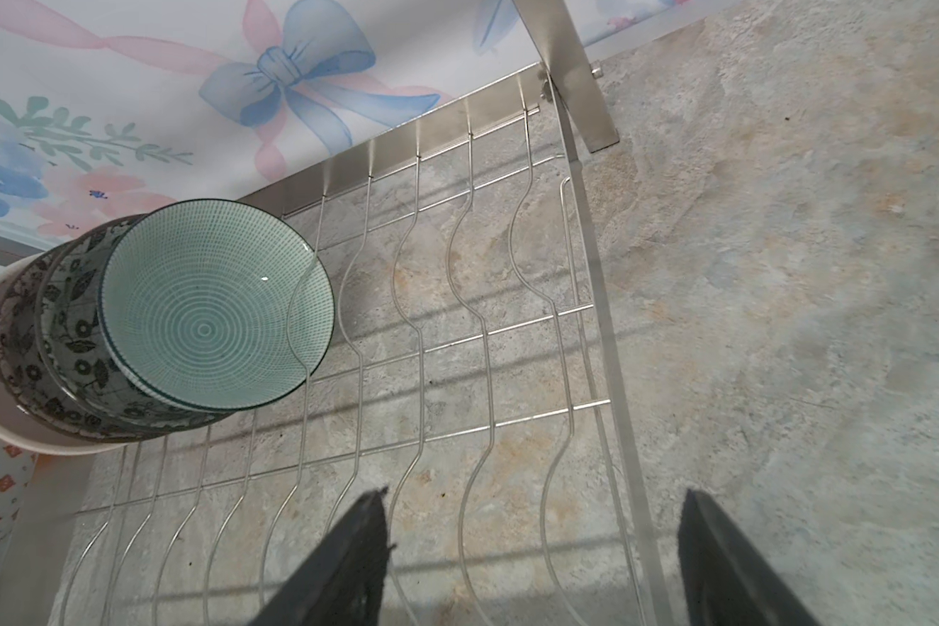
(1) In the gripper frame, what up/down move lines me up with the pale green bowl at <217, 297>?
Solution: Move the gripper 2.5 in down.
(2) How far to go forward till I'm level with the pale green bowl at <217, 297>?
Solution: 6.9 in more.
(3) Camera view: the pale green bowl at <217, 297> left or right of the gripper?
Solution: Left, I think.
